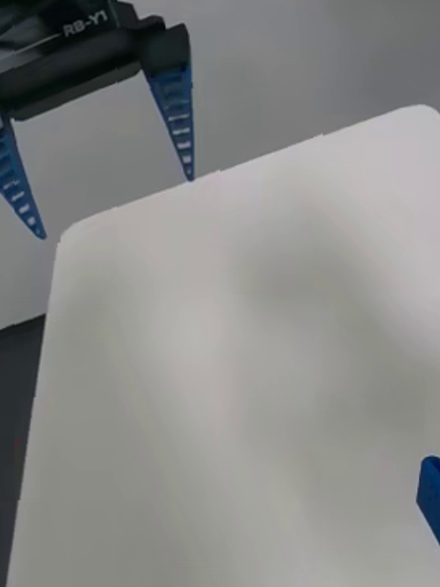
[INFO] pixel column 270, row 409 depth from viewpoint: 607 millimetres.
[INFO] farther from lens, pixel column 74, row 12 or pixel column 48, row 552: Pixel column 48, row 552.
[INFO] pixel column 126, row 253 depth: 891 millimetres.
